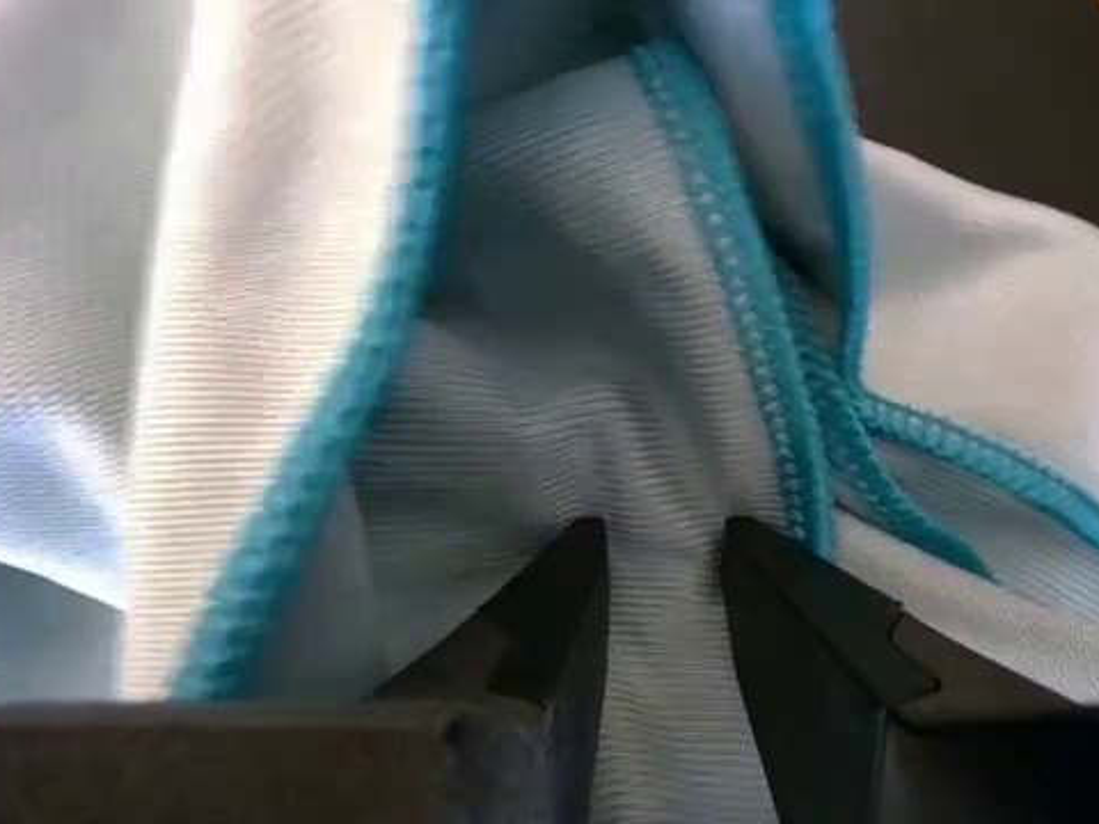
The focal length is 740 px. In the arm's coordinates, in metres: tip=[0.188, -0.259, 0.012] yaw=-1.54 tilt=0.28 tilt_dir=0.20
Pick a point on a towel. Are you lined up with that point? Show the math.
Towel: at (651, 490)
Spot straight below the gripper: (667, 548)
Offset right in the picture ~ -0.003 m
Offset up in the picture ~ 0.010 m
Picture right, in the arm's axes = (cos(yaw), sin(yaw)) = (cos(-1.54), sin(-1.54)) = (0.031, -1.000)
Picture up, in the arm's axes = (-sin(yaw), cos(yaw)) = (1.000, 0.031)
Move = offset right * picture right + offset up * picture up = -0.003 * (0.031, -1.000) + 0.010 * (1.000, 0.031) = (0.010, 0.003) m
Goal = tip + move = (0.188, -0.259) + (0.010, 0.003) = (0.198, -0.256) m
Distance to move = sqrt(0.010**2 + 0.003**2) = 0.010 m
Lined up (within 0.02 m)? 0.010 < 0.02, so yes
